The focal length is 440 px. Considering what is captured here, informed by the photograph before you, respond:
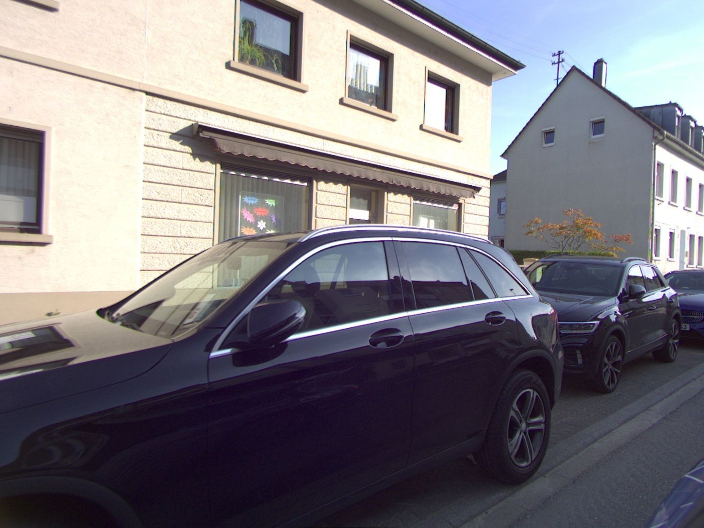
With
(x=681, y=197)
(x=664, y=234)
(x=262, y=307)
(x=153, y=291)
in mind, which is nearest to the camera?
(x=153, y=291)

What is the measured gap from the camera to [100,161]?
21.3 feet

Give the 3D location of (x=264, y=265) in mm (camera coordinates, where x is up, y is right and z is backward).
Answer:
(-8, -417, -2076)

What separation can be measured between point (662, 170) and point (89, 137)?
26610mm

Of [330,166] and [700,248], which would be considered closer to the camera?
[330,166]

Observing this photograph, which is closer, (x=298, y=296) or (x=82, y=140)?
(x=298, y=296)

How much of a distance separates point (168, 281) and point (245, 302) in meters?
0.65

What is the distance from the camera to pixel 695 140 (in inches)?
1041

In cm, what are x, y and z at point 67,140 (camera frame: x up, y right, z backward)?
(172, -410, -624)

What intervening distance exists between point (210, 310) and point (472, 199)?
10.4 m

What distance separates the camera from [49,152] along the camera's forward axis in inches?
239

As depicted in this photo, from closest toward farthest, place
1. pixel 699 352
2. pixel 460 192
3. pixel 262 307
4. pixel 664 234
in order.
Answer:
pixel 262 307
pixel 699 352
pixel 460 192
pixel 664 234

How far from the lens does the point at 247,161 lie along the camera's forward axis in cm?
804

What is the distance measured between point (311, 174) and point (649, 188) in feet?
67.6

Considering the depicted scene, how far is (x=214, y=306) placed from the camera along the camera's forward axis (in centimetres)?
316

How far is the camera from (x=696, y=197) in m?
26.7

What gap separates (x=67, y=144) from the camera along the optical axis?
6251 millimetres

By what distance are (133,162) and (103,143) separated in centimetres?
47

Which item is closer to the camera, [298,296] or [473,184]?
[298,296]

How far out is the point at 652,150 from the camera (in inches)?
863

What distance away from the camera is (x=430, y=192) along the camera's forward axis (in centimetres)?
1128

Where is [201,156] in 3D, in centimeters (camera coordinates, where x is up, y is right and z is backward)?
(178, -260, -750)

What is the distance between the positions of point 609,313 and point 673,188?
24448 millimetres
